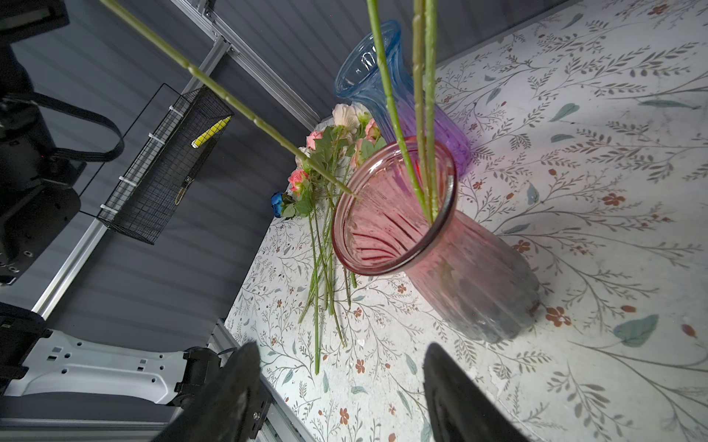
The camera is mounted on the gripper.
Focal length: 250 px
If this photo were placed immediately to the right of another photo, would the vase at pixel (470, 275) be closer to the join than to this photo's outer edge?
no

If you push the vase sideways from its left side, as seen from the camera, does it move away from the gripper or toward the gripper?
away from the gripper

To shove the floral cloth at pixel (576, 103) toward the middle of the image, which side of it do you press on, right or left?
right

